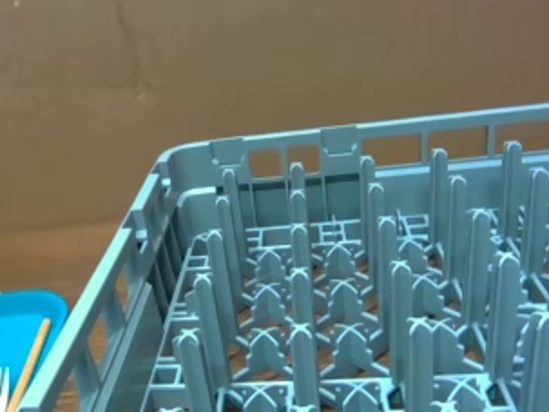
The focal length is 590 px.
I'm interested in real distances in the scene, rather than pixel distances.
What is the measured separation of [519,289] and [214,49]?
35.9 centimetres

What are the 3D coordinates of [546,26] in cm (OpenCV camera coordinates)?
(24.2, -16.1, 56.6)

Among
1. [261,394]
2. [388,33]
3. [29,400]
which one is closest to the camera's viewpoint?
[29,400]

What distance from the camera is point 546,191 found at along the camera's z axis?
1.378 feet

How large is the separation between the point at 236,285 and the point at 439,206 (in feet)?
0.554

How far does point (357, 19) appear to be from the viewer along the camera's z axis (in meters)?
0.558

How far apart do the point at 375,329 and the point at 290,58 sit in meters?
0.284

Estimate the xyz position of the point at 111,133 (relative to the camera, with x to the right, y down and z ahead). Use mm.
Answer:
(-169, -75, 595)

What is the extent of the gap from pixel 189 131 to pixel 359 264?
227 mm

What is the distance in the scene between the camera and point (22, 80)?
57.1 cm

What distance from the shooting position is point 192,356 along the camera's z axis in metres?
0.281

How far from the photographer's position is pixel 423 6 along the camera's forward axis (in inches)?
21.88

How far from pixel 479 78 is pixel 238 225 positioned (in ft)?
0.905

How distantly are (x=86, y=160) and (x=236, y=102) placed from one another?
0.171 metres

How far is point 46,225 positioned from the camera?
635 mm

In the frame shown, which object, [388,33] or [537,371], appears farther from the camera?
[388,33]

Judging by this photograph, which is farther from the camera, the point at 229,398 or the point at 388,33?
the point at 388,33

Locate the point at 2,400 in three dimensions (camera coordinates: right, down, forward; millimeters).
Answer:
(-174, 124, 353)

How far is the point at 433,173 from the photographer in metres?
0.468

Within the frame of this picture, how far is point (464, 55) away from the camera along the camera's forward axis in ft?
1.885

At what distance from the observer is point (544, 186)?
41.9 centimetres

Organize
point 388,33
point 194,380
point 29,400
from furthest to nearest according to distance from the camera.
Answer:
point 388,33 > point 194,380 > point 29,400

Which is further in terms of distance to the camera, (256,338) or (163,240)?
(163,240)
